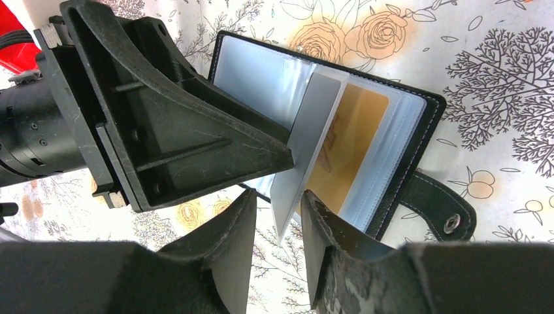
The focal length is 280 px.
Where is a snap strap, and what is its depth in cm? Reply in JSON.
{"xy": [434, 209], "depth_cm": 15.4}
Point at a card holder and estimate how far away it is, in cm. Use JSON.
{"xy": [428, 108], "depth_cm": 15.0}
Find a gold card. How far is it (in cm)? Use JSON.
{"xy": [349, 140], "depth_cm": 17.4}
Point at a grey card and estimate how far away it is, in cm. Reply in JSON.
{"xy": [313, 131], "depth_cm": 15.9}
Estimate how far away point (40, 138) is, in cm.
14.6
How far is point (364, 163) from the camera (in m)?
0.171
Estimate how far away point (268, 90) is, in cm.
19.8
